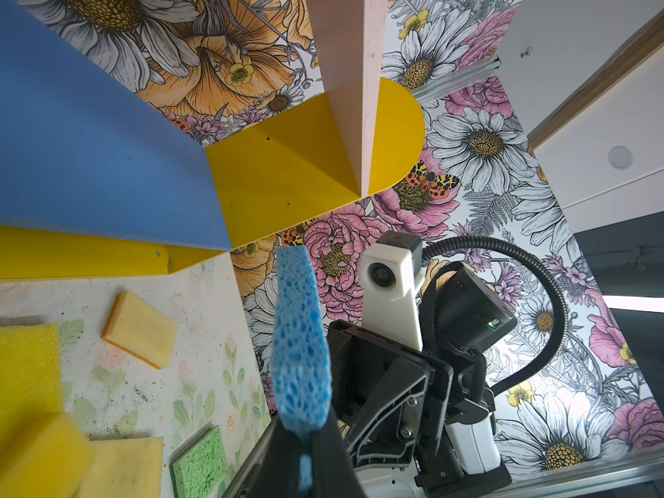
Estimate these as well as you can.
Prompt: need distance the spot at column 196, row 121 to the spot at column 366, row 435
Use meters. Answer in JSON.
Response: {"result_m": 0.722}

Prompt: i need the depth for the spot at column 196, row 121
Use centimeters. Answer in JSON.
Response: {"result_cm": 65.5}

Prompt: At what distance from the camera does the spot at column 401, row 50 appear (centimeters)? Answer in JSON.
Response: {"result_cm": 70.7}

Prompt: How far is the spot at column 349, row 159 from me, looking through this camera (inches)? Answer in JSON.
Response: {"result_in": 19.3}

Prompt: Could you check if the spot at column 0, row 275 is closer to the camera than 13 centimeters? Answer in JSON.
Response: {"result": false}

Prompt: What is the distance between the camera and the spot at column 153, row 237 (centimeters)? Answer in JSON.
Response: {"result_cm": 30.7}

